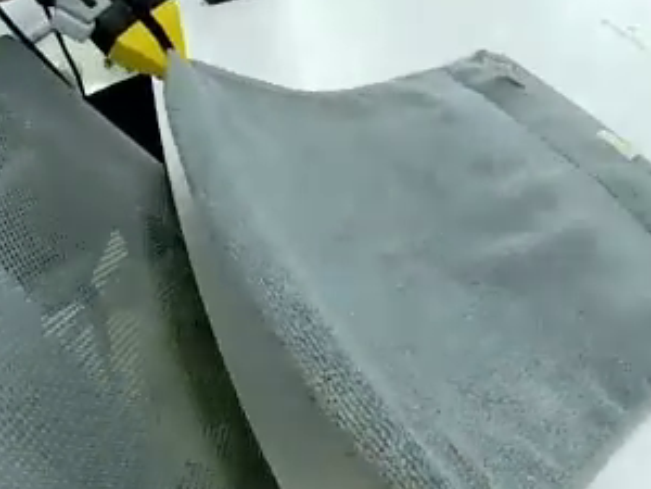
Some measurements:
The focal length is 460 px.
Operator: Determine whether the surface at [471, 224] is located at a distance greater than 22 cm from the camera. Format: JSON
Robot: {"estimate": true}
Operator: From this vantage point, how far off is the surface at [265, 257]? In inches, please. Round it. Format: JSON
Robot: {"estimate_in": 7}
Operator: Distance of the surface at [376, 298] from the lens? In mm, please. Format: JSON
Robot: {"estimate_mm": 252}
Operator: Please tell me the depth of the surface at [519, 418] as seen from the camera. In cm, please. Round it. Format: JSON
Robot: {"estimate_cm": 20}
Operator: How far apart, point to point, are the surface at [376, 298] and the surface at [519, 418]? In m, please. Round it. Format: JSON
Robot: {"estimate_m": 0.10}
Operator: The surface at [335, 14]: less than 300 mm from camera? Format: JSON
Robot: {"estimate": false}
